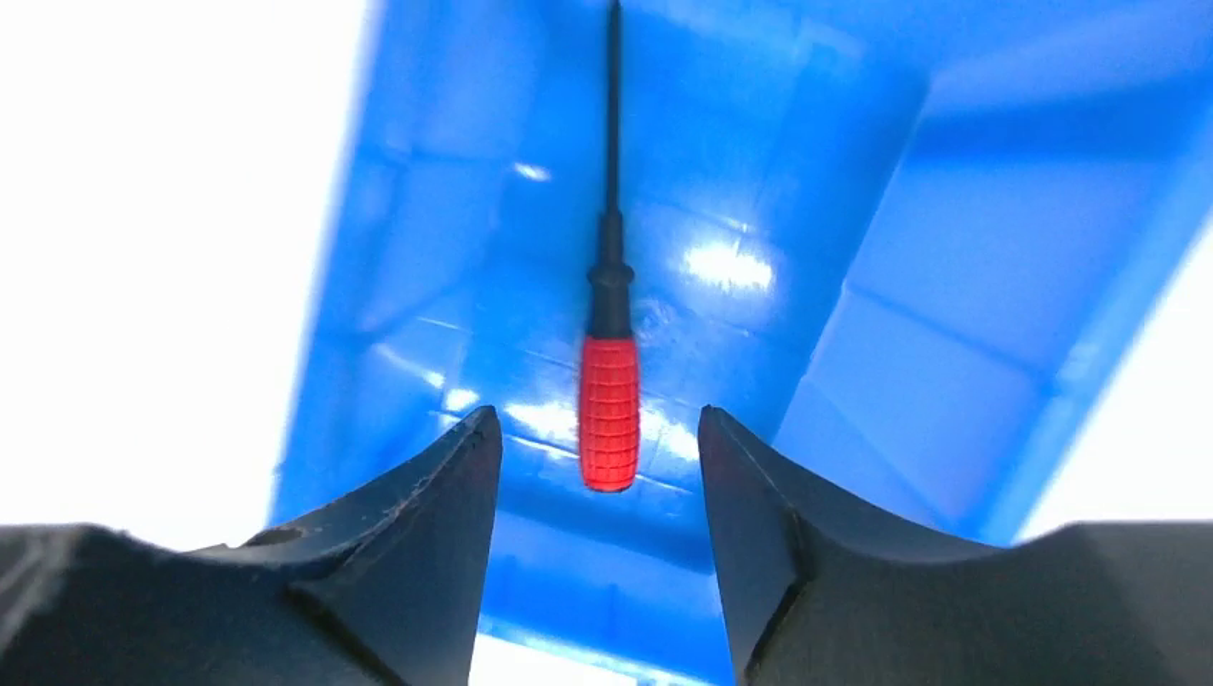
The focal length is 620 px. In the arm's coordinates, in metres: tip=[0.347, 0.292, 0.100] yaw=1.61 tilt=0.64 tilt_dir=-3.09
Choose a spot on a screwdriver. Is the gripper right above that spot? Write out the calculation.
Screwdriver: pixel (608, 408)
Spot straight below the gripper: (605, 356)
Offset right in the image ≈ 0.001 m
Offset up in the image ≈ -0.017 m
Image right, in the arm's axes = (cos(yaw), sin(yaw)) = (cos(1.61), sin(1.61)) = (-0.039, 0.999)
Image up, in the arm's axes = (-sin(yaw), cos(yaw)) = (-0.999, -0.039)
Move = offset right × image right + offset up × image up = 0.001 × (-0.039, 0.999) + (-0.017) × (-0.999, -0.039) = (0.017, 0.002) m
Goal = tip + move = (0.347, 0.292) + (0.017, 0.002) = (0.364, 0.294) m
Length of the move = √(0.017² + 0.002²) = 0.017 m
Lined up (within 0.02 m)? 0.017 < 0.02, so yes
